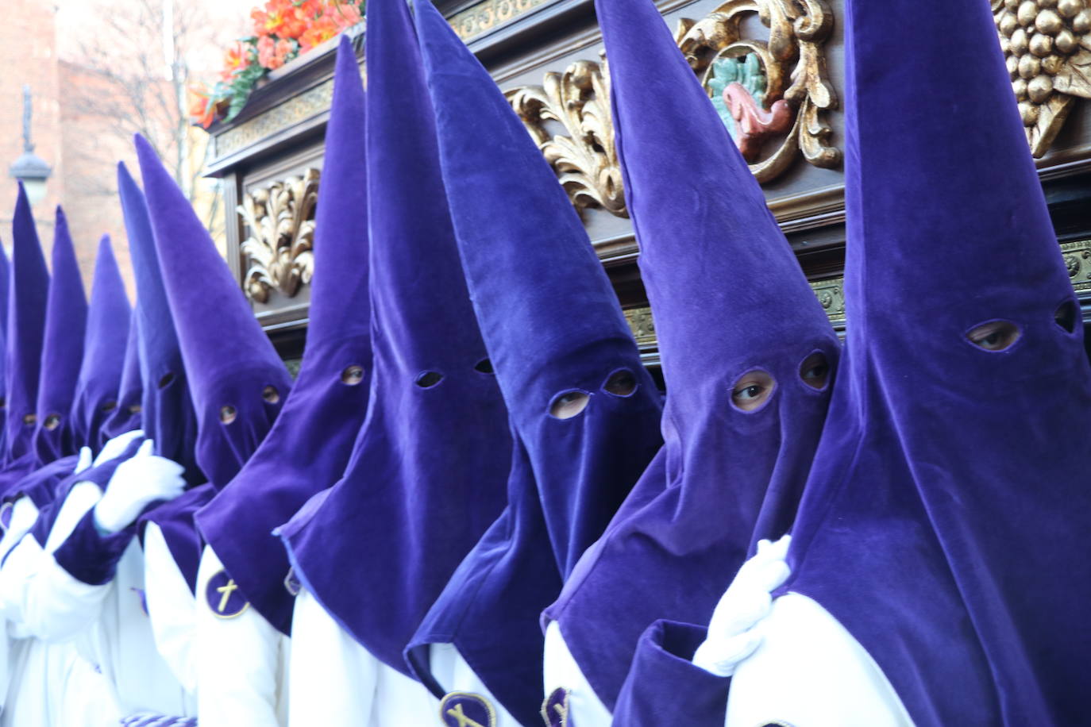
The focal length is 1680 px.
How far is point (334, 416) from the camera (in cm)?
294.0
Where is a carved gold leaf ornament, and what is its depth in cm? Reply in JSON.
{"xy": [583, 130], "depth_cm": 303.8}
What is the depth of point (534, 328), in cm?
242.4
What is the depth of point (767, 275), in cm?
223.7
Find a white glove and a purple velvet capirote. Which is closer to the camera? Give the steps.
White glove: at (743, 609), depth: about 207.8 cm
Purple velvet capirote: at (320, 376), depth: about 293.8 cm
Depths: 207.8 < 293.8
Answer: white glove
